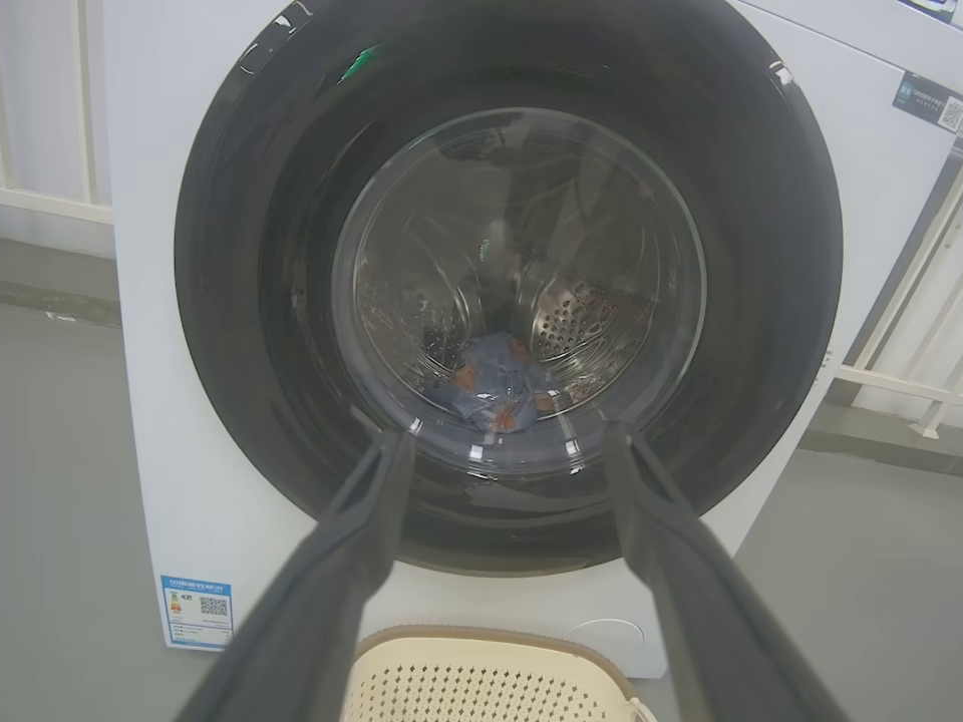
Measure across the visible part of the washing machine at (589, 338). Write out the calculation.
Physical span ≈ 60.5 cm
Edges: (124, 338), (853, 338)
Span in pixels = 853 - 124 = 729 px
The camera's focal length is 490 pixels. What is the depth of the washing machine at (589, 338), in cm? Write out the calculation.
Distance = focal length · physical span / span in pixels = 490 · 60.5 / 729 = 40.7 cm
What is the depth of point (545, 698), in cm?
52.6
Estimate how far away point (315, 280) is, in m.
0.363
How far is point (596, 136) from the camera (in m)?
0.335
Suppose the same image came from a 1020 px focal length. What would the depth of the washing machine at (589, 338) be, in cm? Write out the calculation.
Distance = focal length · physical span / span in pixels = 1020 · 60.5 / 729 = 84.7 cm
